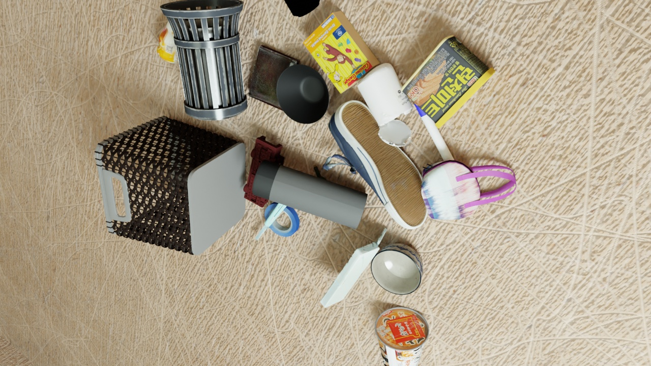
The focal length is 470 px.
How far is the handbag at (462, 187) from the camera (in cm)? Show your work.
Edge pixels: (421, 189), (515, 189)
Physical span across the view ≈ 18.2 cm
Span in pixels = 515 - 421 = 94 px
Distance = focal length × physical span / span in pixels = 470 × 18.2 / 94 = 91.0 cm
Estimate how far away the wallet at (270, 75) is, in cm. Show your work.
Edge pixels: (280, 52), (261, 101)
Physical span across the view ≈ 11.5 cm
Span in pixels = √((280 - 261)² + (101 - 52)²) = 53 px
Distance = focal length × physical span / span in pixels = 470 × 11.5 / 53 = 102.0 cm
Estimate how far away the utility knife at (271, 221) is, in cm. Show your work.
Edge pixels: (282, 204), (255, 240)
Physical span across the view ≈ 11.3 cm
Span in pixels = √((282 - 255)² + (240 - 204)²) = 45 px
Distance = focal length × physical span / span in pixels = 470 × 11.3 / 45 = 118.0 cm
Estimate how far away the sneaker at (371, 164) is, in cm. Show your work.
Edge pixels: (338, 108), (425, 220)
Physical span across the view ≈ 29.6 cm
Span in pixels = √((425 - 338)² + (220 - 108)²) = 142 px
Distance = focal length × physical span / span in pixels = 470 × 29.6 / 142 = 98.0 cm
